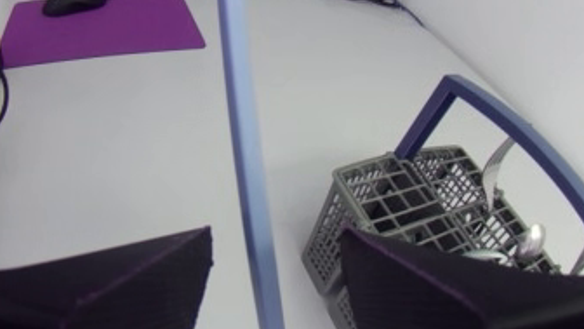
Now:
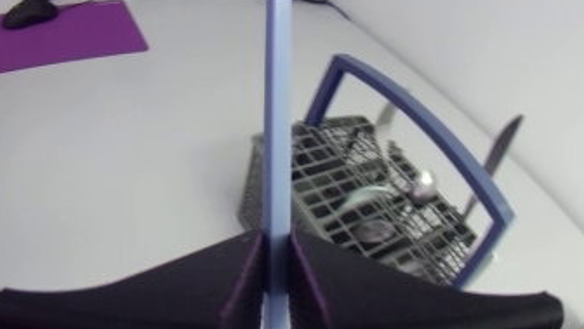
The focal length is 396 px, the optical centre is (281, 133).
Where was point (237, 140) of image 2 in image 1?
[307, 165]
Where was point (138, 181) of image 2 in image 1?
[184, 206]
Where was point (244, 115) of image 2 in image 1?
[312, 131]
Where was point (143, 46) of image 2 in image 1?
[199, 42]
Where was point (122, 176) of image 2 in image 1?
[166, 198]
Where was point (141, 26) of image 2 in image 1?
[198, 21]
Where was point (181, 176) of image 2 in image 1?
[237, 202]
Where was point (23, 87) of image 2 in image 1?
[59, 82]
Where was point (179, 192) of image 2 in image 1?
[234, 222]
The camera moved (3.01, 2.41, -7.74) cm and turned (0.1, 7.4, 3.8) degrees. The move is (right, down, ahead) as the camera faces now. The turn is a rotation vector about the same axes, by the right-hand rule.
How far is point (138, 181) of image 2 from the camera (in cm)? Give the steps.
Match in image 1: (184, 206)
Lens distortion: too large to triangulate
Depth by eye ≈ 44.8 cm
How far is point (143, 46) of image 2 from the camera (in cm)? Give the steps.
Match in image 1: (199, 42)
Lens distortion: too large to triangulate
Depth by eye ≈ 68.7 cm
